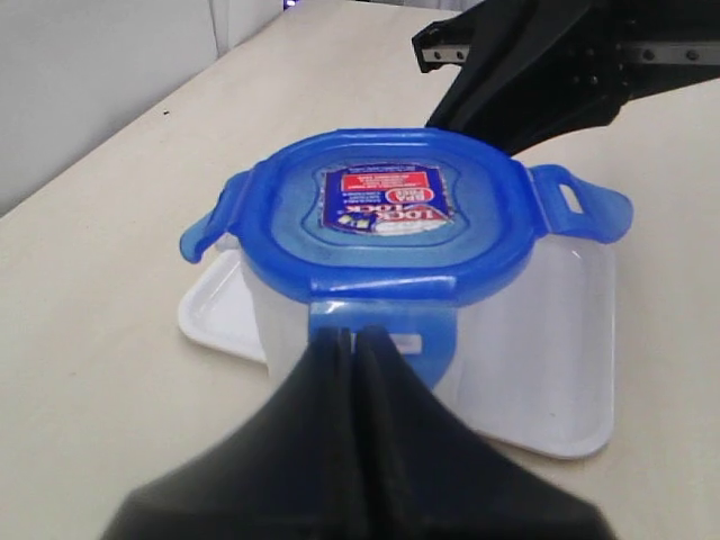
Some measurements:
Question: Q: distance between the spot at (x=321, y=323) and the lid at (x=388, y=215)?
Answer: 3.9 cm

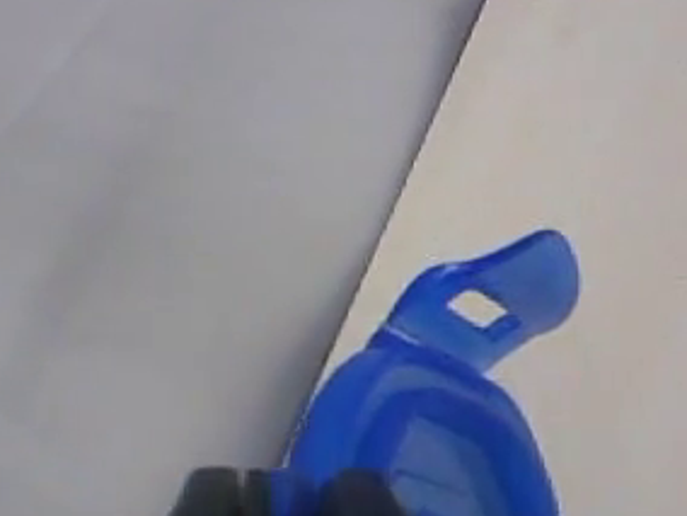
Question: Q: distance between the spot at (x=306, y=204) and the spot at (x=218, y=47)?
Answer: 7.7 cm

